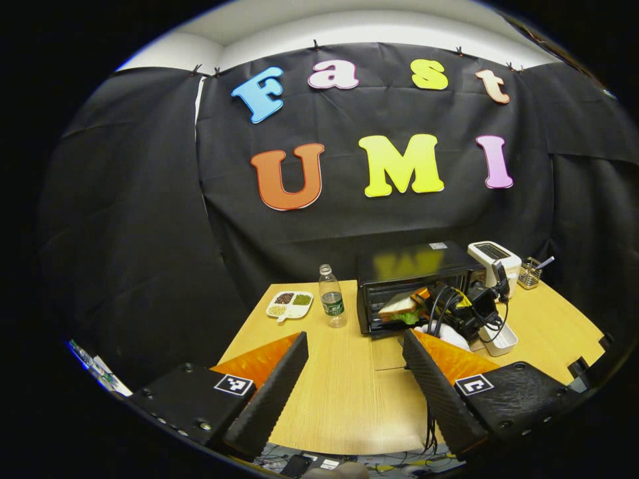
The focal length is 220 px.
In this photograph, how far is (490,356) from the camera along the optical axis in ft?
0.967

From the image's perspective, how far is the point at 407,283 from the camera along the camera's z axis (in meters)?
0.429

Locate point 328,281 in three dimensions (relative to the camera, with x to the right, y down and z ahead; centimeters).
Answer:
(2.1, 12.0, 53.2)

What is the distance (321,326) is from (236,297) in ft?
1.859

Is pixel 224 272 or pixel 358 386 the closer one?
pixel 358 386

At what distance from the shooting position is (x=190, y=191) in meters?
0.774

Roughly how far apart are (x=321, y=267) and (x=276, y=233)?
1.314 ft

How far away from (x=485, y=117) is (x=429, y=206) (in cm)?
60.8

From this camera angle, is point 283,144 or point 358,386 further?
point 283,144

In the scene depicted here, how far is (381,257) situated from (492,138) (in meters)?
0.815

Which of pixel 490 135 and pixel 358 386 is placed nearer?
pixel 358 386

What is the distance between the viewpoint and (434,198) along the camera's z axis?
749 millimetres

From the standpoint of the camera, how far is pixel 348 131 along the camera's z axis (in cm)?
73.3

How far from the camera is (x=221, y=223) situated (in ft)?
2.931

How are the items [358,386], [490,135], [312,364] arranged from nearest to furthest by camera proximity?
[358,386] → [312,364] → [490,135]

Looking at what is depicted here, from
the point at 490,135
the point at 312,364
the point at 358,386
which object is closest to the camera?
the point at 358,386

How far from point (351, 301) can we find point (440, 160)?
718mm

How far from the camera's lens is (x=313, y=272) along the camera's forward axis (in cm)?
88.8

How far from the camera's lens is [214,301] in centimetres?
84.7

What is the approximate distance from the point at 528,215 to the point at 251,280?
136.9cm

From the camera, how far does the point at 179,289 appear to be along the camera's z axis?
2.292ft

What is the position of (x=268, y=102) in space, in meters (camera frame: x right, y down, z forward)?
(-0.255, -0.666, 0.719)

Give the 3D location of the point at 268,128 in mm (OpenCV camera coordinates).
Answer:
(-235, -519, 762)
